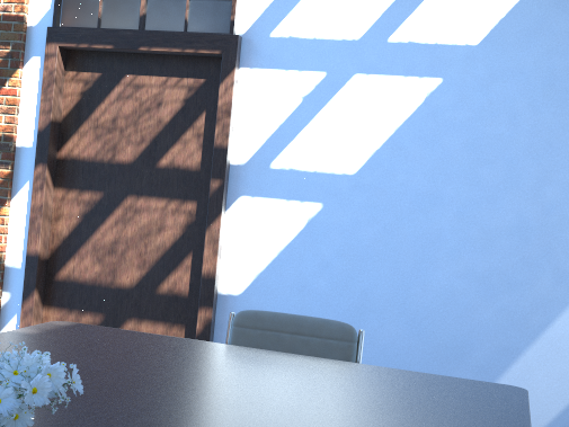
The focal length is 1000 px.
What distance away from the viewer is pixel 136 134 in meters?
6.87

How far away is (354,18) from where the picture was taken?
21.3ft

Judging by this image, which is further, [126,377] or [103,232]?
[103,232]

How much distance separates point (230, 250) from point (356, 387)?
3.49 metres

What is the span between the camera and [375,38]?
6461 mm

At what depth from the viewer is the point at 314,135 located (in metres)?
6.54

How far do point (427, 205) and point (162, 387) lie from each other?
3.76 m

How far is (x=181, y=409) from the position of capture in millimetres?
2614

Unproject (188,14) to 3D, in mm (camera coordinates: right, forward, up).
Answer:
(-646, 6687, 1346)

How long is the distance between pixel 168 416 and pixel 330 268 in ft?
13.3

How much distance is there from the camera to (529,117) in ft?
20.5

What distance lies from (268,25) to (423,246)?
1757 mm

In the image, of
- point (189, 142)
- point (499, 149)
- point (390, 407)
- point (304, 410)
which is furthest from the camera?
point (189, 142)

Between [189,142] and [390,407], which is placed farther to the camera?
[189,142]

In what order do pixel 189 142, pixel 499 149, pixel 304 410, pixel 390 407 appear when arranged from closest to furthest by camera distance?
pixel 304 410 < pixel 390 407 < pixel 499 149 < pixel 189 142

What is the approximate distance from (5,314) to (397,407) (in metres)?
4.67

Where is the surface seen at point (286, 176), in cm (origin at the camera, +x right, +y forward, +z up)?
(1, 658, 24)

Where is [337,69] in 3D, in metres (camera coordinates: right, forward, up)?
(0.34, 6.51, 0.93)

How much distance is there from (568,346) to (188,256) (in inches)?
97.1

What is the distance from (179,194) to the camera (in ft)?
22.3

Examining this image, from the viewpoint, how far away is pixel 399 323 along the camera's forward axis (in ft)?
21.1

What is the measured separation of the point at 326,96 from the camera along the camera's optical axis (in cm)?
653

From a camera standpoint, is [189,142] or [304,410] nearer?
[304,410]
